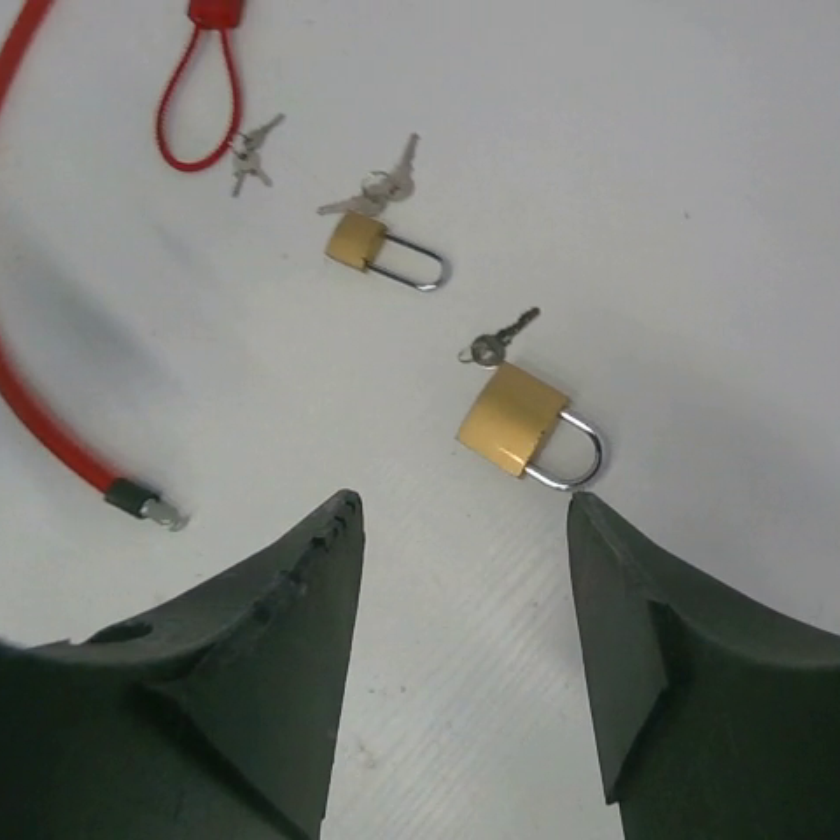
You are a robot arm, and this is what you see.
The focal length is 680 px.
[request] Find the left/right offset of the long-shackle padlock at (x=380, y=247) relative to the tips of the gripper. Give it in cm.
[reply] From here, 5.3 cm left.
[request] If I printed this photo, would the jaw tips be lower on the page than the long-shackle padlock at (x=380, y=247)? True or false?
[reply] True.
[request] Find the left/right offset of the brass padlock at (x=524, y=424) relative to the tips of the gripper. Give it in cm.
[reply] From here, 2.6 cm right.
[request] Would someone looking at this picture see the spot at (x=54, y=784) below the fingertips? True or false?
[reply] True.
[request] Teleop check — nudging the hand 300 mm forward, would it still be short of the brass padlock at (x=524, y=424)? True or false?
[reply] false
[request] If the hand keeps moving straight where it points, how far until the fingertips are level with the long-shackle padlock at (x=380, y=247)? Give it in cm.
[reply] About 24.9 cm along the axis.
